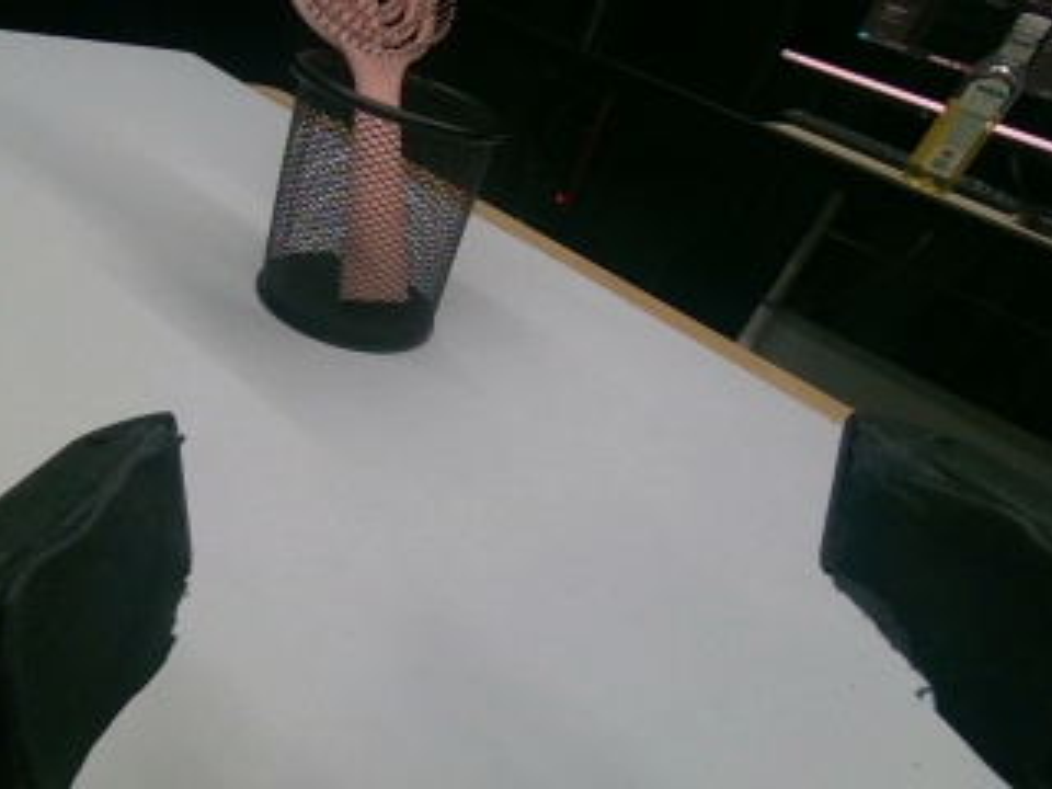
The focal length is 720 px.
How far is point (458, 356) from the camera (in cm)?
32.8
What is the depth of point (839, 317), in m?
1.61
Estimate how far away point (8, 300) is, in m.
0.25
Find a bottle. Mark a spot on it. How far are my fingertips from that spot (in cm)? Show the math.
Where the fingertips would meet: at (501, 449), depth: about 11.2 cm
Bottle: at (991, 87), depth: about 102.2 cm
Forward = object depth - fingertip depth = 102.2 - 11.2 = 91.0 cm
Right of the fingertips: about 78.2 cm
Down from the fingertips: about -45.6 cm
Distance = sqrt(forward^2 + right^2 + down^2) = sqrt(91.0^2 + 78.2^2 + (-45.6)^2) = 128.4 cm
